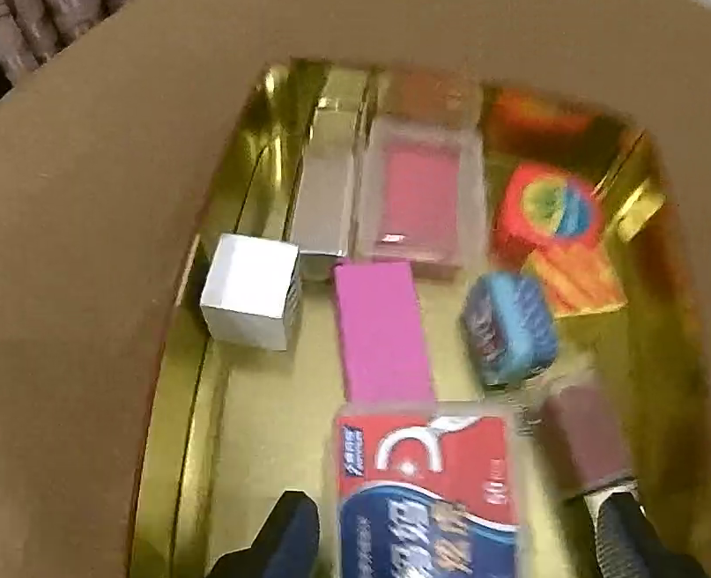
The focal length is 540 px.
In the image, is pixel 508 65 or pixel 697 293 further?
pixel 508 65

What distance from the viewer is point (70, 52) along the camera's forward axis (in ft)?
1.018

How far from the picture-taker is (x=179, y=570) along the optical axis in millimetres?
153

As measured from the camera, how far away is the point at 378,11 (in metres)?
0.334

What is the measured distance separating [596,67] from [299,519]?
1.039 ft

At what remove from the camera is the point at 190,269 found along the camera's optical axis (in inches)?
7.00

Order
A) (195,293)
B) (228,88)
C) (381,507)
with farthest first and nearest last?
(228,88)
(195,293)
(381,507)

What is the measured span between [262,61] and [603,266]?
22.1 cm

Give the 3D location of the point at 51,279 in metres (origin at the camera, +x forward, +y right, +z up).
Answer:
(0.218, -0.138, 0.008)

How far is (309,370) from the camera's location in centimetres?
19.3

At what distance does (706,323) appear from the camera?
0.689ft

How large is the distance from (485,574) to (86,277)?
194 mm

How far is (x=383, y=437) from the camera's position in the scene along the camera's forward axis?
149 mm

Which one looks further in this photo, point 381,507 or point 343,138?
point 343,138

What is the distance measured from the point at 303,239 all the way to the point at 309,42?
0.576 ft

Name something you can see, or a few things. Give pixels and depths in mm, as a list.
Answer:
- gold tin box [197,416]: 181 mm
- colourful cube [545,213]: 205 mm
- blue tape measure [507,328]: 173 mm
- red-and-blue plastic case [431,540]: 134 mm
- brown block [586,438]: 162 mm
- white cube [250,290]: 175 mm

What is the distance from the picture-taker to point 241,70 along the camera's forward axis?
0.950 ft

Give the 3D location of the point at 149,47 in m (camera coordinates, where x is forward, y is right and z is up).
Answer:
(0.312, -0.139, 0.157)
